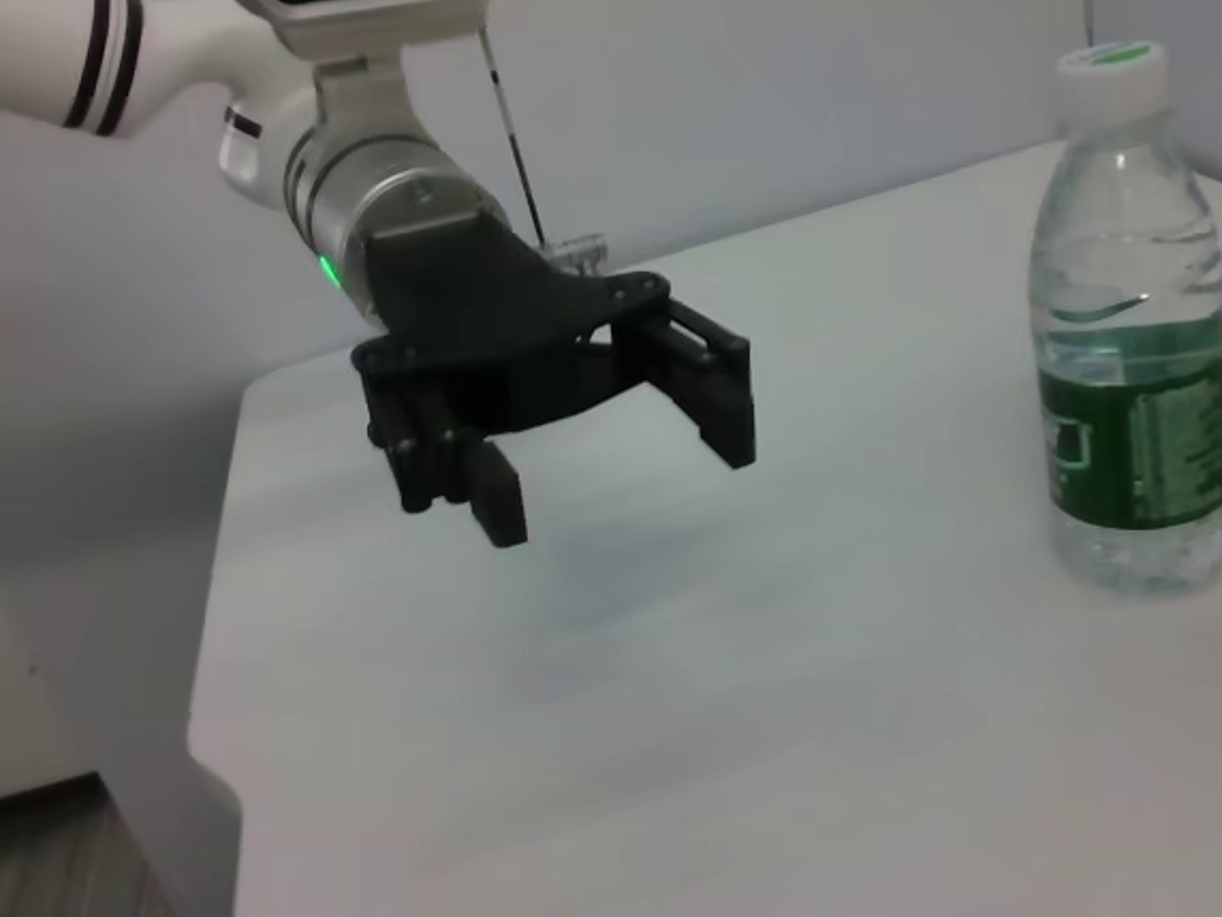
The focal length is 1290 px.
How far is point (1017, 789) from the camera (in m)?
0.375
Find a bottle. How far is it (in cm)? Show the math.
Pixel: (1131, 340)
Edges: (1126, 43), (1133, 588)
Size in the image = sqrt((1133 - 1126)**2 + (588 - 43)**2) = 545 px
Actual size ~ 17.9 cm
Depth = focal length * actual size / size in the image = 1290 * 17.9 / 545 = 42.4 cm
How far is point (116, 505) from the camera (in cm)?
84.2
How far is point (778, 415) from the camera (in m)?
0.623
